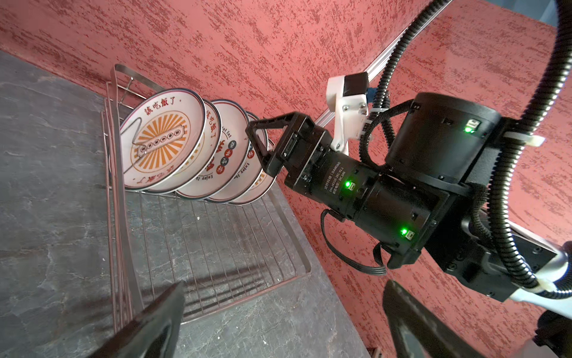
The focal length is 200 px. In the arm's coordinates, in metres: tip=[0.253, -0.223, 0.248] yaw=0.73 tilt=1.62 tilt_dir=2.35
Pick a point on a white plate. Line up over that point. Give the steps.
White plate: pixel (227, 162)
Where the gripper would land: below the image
Error right in the image ≈ -0.046 m
Error up in the image ≈ 0.276 m
Image right, in the arm's axes = (cos(yaw), sin(yaw)) = (cos(0.73), sin(0.73)) = (0.745, 0.667)
Image up, in the arm's axes = (-sin(yaw), cos(yaw)) = (-0.667, 0.745)
Move = error right × image right + error up × image up = -0.046 × (0.745, 0.667) + 0.276 × (-0.667, 0.745) = (-0.218, 0.175) m
Goal = tip + move = (0.253, -0.223) + (-0.218, 0.175) = (0.035, -0.048) m
Length of the move = √((-0.218)² + 0.175²) = 0.280 m
Lined up before moving (within 0.02 m)? 0.280 ≥ 0.02, so no
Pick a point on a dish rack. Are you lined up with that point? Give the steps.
Dish rack: pixel (231, 249)
Where the gripper would land: below the image
Error right in the image ≈ 0.076 m
Error up in the image ≈ 0.273 m
Image right, in the arm's axes = (cos(yaw), sin(yaw)) = (cos(0.73), sin(0.73)) = (0.745, 0.667)
Image up, in the arm's axes = (-sin(yaw), cos(yaw)) = (-0.667, 0.745)
Move = error right × image right + error up × image up = 0.076 × (0.745, 0.667) + 0.273 × (-0.667, 0.745) = (-0.125, 0.254) m
Goal = tip + move = (0.253, -0.223) + (-0.125, 0.254) = (0.128, 0.031) m
Length of the move = √((-0.125)² + 0.254²) = 0.283 m
Lined up (within 0.02 m)? 0.283 ≥ 0.02, so no
